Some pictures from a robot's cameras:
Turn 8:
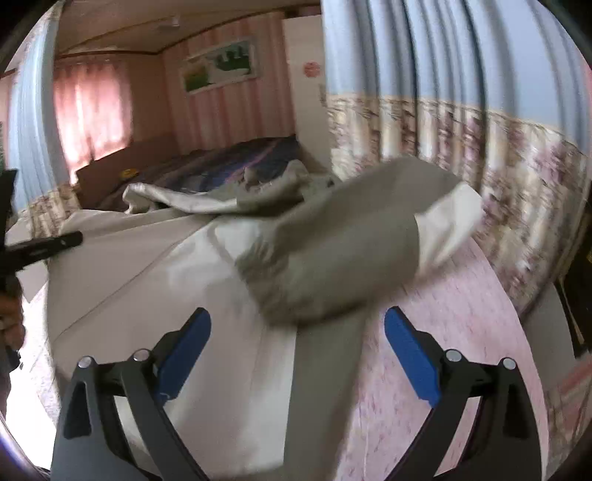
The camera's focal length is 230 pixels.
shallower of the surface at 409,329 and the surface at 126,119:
The surface at 409,329
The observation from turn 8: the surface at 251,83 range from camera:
2.63 m
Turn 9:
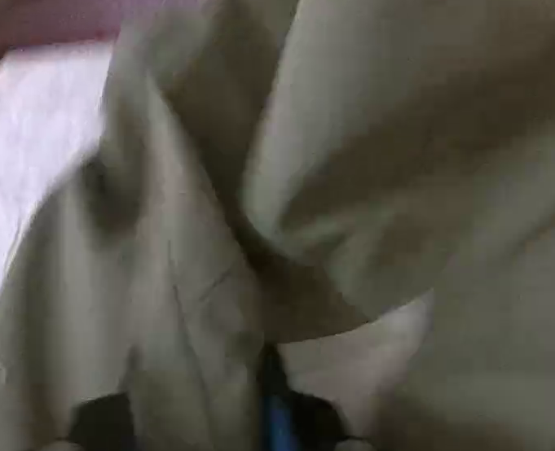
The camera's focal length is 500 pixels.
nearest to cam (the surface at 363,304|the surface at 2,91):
The surface at 363,304
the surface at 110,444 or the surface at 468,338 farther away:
The surface at 468,338
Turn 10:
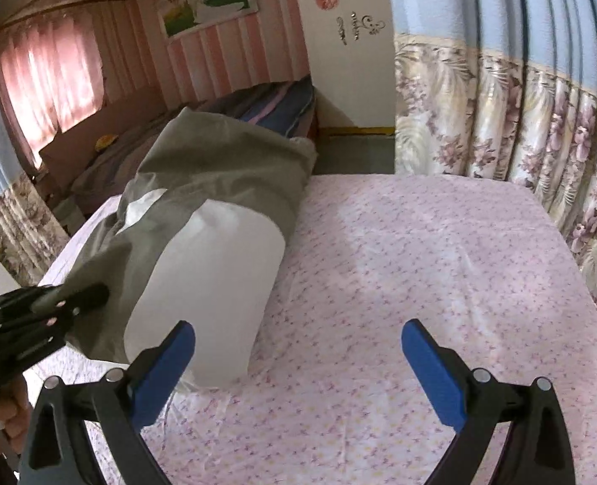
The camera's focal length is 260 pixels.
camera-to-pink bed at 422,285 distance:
0.25 m
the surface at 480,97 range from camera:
0.30 m
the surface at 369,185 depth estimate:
0.40 m
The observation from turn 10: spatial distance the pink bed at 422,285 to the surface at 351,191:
0.20 m
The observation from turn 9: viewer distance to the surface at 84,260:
0.18 m
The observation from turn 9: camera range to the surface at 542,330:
0.16 m
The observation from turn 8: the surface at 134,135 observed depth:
2.43 m
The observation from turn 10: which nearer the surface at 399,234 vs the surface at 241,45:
The surface at 399,234
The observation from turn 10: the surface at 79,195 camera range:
1.59 m
